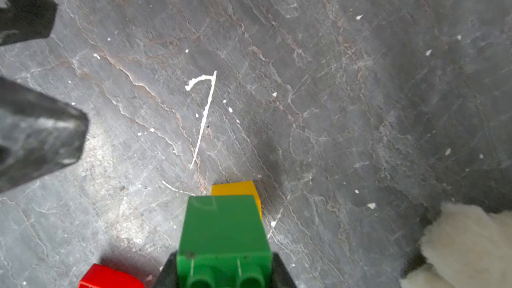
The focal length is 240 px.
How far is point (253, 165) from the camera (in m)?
0.177
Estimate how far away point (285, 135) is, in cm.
17.5
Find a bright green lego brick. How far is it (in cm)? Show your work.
Location: (223, 250)
Edges: (177, 267), (270, 267)
Apparent span = 270 − 177 = 93 px
True span ≈ 3.1 cm
Depth = focal length × true span / apparent span = 240 × 3.1 / 93 = 8.0 cm
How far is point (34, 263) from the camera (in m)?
0.182
